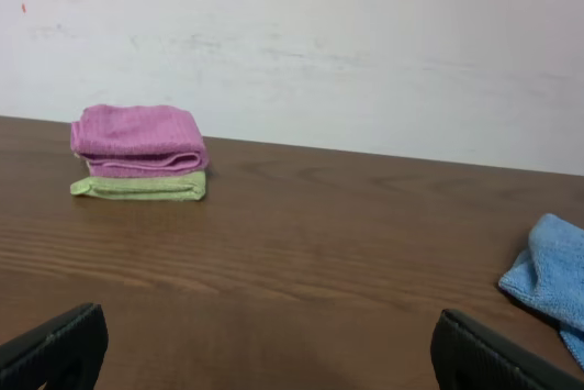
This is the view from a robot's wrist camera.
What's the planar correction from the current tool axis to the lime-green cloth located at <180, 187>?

Shift 10.7 cm left and 10.9 cm down.

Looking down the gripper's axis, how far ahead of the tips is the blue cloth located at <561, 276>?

20.4 cm forward.

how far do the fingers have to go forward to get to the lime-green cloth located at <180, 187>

32.9 cm or so.

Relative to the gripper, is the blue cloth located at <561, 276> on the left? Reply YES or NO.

NO

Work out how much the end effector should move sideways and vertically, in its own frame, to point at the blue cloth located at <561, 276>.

It's 28.5 cm right and 14.6 cm down.

